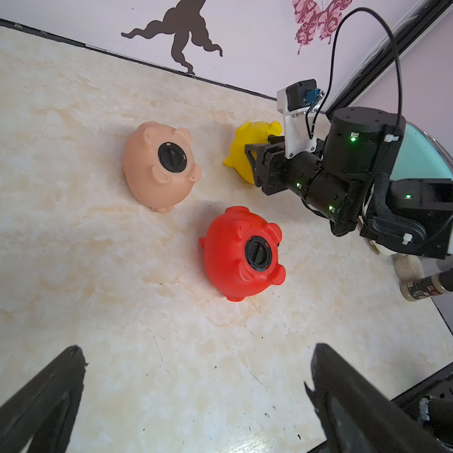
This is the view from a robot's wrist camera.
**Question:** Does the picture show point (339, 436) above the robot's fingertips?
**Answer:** No.

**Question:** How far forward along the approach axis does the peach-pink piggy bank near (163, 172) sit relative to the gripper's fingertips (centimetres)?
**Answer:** 25.6 centimetres ahead.

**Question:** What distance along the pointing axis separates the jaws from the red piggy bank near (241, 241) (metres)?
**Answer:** Still 0.210 metres.

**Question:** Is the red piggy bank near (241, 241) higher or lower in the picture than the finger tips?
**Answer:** In the picture, the red piggy bank near (241, 241) appears higher than the finger tips.

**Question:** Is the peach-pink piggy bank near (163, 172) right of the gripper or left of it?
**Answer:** Looks like left.

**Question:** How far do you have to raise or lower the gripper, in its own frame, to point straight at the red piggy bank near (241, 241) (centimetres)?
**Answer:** Shift 8.2 centimetres down.

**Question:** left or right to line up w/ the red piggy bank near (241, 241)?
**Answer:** For the red piggy bank near (241, 241), it's right.

